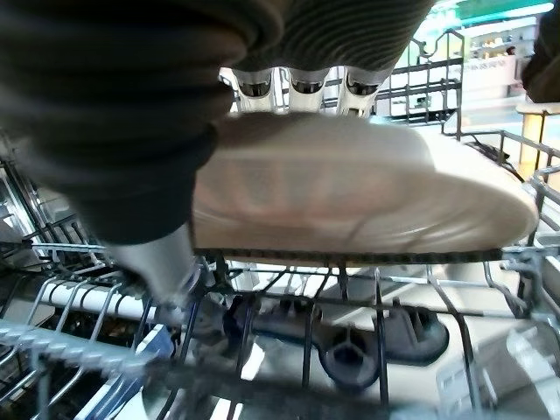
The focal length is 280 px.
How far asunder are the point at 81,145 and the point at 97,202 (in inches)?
0.53

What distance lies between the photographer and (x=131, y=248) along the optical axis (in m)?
0.083

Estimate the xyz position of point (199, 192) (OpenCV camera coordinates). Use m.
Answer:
(-0.025, -0.011, 0.100)

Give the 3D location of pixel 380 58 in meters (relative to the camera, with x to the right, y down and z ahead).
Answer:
(0.035, -0.051, 0.086)

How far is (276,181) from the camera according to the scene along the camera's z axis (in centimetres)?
9.6

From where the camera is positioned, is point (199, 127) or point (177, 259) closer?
point (199, 127)

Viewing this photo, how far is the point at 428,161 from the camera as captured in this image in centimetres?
9.0

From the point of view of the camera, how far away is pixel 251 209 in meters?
0.108

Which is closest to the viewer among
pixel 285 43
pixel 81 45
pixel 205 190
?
pixel 81 45

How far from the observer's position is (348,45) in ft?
0.253

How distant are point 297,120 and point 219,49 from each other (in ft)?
0.140

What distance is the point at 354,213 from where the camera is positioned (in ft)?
0.357

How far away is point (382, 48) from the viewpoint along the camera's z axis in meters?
0.081

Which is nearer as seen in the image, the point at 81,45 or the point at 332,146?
the point at 81,45

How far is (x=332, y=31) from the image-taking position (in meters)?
0.071

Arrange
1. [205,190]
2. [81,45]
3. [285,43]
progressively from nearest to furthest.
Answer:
[81,45]
[285,43]
[205,190]

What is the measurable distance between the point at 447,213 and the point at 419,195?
1.8 centimetres

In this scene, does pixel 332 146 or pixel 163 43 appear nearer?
pixel 163 43

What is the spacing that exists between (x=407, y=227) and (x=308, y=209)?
0.044 m

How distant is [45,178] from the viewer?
56 millimetres

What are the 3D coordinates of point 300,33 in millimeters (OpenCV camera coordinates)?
(8, -47, 70)

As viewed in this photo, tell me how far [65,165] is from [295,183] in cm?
6.5

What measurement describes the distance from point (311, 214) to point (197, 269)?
0.062 meters
